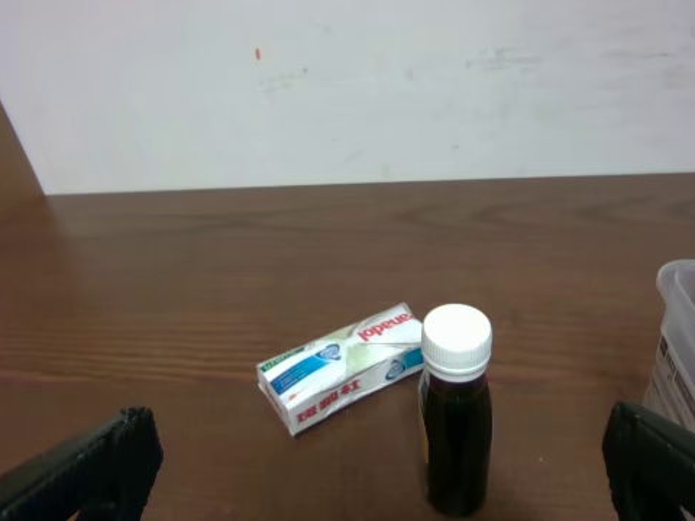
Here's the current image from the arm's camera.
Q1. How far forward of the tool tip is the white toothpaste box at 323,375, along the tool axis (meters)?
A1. ~0.157 metres.

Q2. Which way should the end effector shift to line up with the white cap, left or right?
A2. Right.

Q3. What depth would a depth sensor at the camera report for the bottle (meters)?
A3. ~0.200 metres.

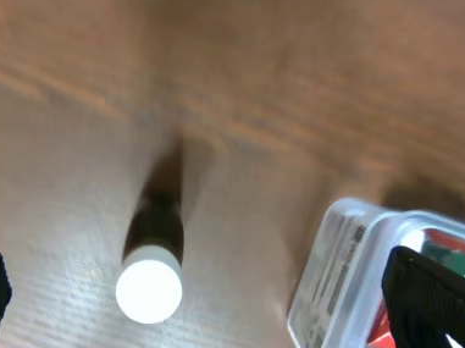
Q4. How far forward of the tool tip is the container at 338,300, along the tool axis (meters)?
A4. ~0.088 metres.

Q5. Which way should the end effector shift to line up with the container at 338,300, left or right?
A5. Right.

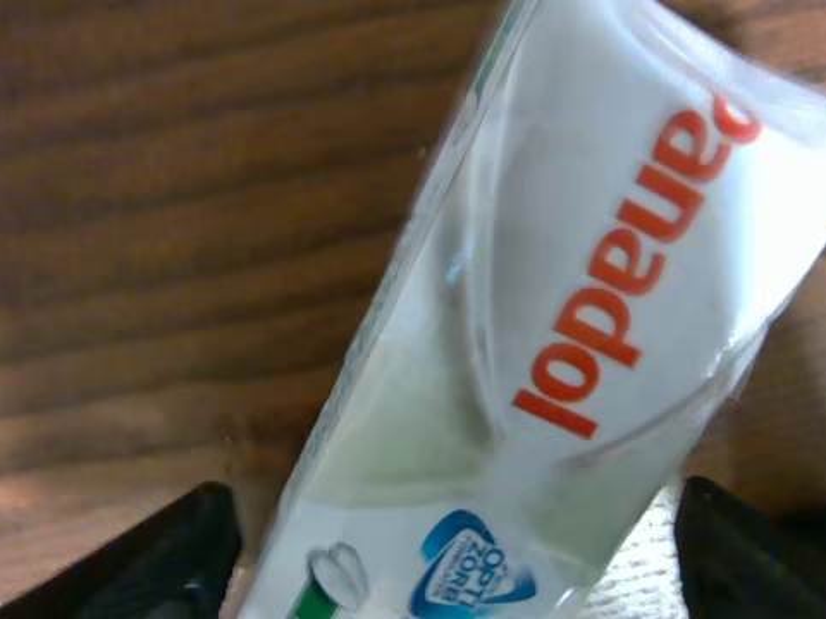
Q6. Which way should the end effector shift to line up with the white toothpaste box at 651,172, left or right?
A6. Right.

